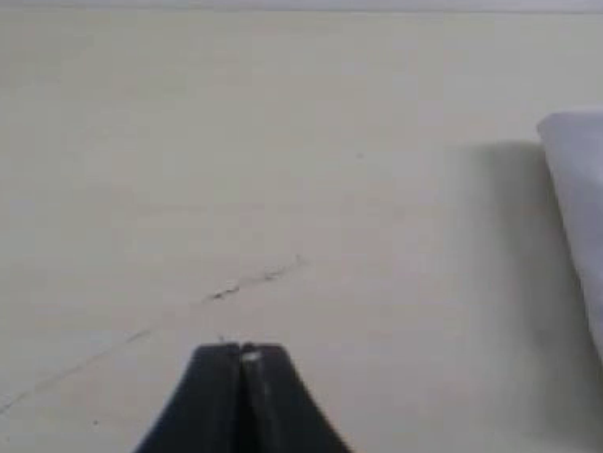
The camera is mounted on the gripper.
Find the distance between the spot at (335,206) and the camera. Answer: It's 45.1 centimetres away.
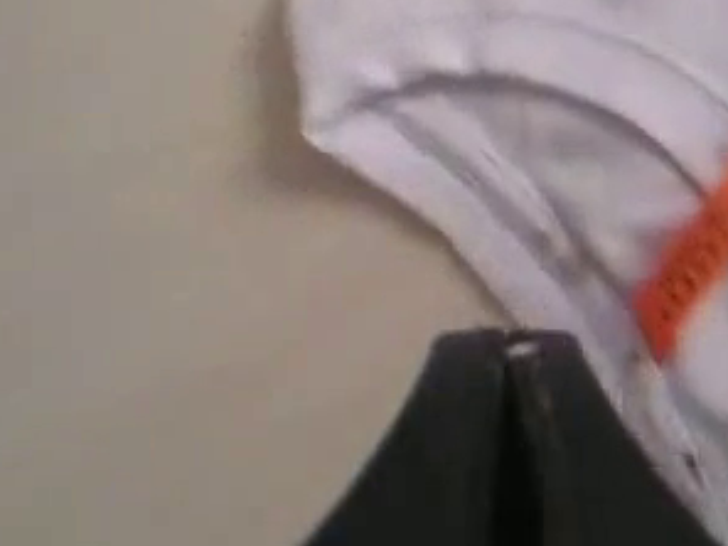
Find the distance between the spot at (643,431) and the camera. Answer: It's 28.8 centimetres away.
